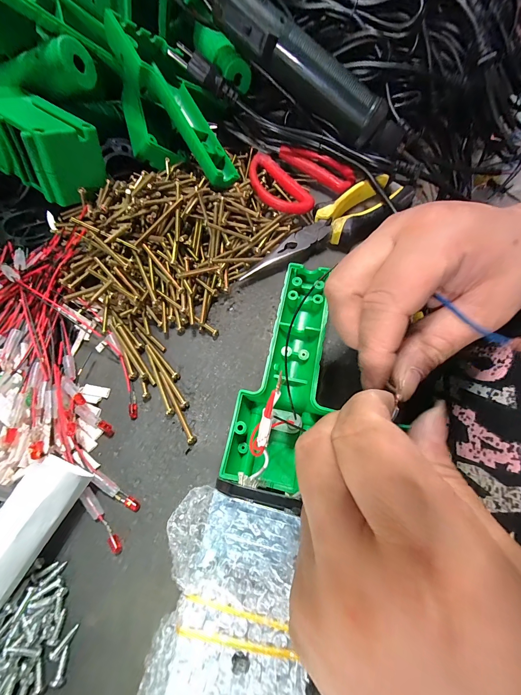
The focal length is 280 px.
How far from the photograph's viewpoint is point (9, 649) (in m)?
0.139

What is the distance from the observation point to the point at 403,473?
3.16 inches

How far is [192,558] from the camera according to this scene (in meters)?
0.133

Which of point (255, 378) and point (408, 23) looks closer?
point (255, 378)

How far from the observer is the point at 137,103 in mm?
256

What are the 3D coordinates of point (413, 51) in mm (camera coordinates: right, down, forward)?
(173, -334, 320)

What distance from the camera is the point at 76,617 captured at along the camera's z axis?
150 mm

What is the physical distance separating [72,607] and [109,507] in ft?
0.158

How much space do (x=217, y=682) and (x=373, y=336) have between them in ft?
0.531

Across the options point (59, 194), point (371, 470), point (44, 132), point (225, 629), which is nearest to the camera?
point (371, 470)

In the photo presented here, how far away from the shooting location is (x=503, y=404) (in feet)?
0.519

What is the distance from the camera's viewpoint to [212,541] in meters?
0.136

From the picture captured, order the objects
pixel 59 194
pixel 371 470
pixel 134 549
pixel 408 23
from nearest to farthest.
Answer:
pixel 371 470
pixel 134 549
pixel 59 194
pixel 408 23

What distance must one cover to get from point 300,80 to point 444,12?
0.187m

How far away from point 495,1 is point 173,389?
56.8 cm

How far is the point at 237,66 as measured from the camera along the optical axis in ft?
0.969

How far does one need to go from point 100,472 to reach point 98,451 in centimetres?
1.5

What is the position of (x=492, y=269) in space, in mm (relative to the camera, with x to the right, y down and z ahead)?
(99, -33, 120)

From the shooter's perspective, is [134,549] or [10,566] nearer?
[10,566]

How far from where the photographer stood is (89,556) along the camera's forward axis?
161 mm

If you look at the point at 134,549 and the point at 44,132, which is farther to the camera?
the point at 44,132

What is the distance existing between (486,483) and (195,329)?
0.204 metres

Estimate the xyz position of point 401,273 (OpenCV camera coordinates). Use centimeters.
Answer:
(5.7, -3.0, 11.6)
